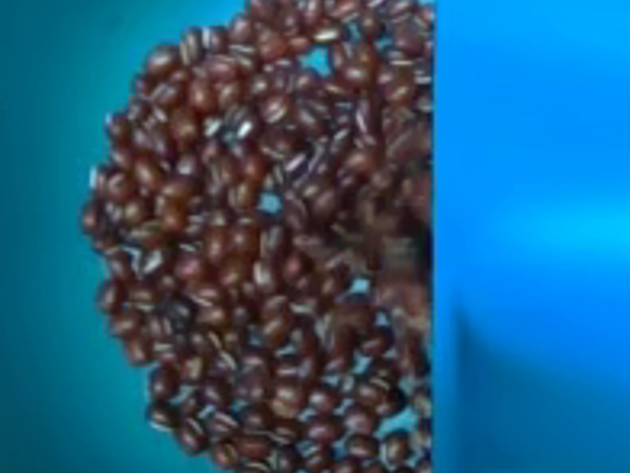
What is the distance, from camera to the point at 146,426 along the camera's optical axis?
0.231 metres

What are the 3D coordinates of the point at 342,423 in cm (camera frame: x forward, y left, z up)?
(22.5, -0.7, -3.9)

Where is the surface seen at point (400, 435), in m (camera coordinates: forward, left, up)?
(0.223, -0.019, -0.042)

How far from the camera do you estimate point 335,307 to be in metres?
0.225

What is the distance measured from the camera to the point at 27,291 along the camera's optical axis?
0.738 ft

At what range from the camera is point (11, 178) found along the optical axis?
0.729 ft

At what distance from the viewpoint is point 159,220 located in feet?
0.754

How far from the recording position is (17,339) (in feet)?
0.722

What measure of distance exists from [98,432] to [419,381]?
6.7 cm

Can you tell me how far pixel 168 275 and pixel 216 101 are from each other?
3.9 centimetres

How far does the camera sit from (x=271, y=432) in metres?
0.227

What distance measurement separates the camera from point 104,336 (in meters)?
0.235

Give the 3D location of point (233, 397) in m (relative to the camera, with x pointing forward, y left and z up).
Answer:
(0.231, 0.016, -0.034)

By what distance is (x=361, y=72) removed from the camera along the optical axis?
22.6 cm

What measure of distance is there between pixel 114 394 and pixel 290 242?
0.049 m
